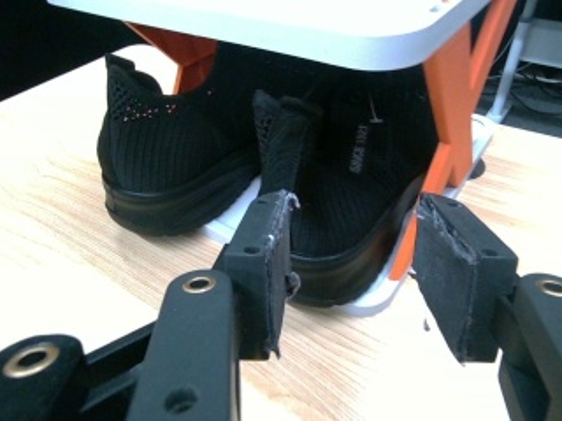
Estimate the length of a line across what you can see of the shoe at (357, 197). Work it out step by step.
Real size ~ 12.2 cm
Endpoints: (334, 92), (376, 277)
Size in the image = sqrt((376 - 334)**2 + (277 - 92)**2) = 190 px
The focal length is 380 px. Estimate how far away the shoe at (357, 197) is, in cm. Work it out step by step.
Distance from the camera = focal length * real size / size in the image = 380 * 12.2 / 190 = 24.4 cm
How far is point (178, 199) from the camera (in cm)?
26.7
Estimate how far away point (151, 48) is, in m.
0.587
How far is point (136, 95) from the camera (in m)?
0.230
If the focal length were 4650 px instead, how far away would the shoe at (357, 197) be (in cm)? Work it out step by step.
Distance from the camera = focal length * real size / size in the image = 4650 * 12.2 / 190 = 298.6 cm
